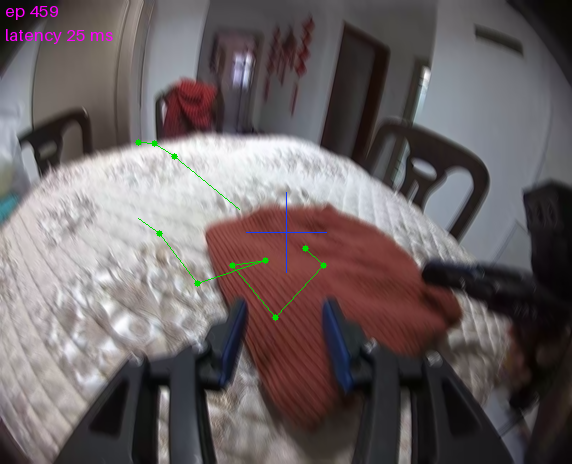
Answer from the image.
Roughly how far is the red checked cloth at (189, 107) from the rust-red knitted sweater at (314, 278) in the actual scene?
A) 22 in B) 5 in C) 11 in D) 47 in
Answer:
D
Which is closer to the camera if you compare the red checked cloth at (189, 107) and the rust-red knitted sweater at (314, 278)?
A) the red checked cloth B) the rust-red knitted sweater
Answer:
B
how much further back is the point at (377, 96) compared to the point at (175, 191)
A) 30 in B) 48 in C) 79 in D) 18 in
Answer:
C
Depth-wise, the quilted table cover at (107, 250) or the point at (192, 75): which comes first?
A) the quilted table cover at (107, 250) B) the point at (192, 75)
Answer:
A
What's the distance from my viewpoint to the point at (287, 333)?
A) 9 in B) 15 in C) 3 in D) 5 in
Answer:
D
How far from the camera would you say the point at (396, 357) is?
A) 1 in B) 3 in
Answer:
B
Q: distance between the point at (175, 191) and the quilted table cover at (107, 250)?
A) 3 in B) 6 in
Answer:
B
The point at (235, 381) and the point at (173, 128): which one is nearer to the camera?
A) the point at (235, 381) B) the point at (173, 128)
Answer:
A
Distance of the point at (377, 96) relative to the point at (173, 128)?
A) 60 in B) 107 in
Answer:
B
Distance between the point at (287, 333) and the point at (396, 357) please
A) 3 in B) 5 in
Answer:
A
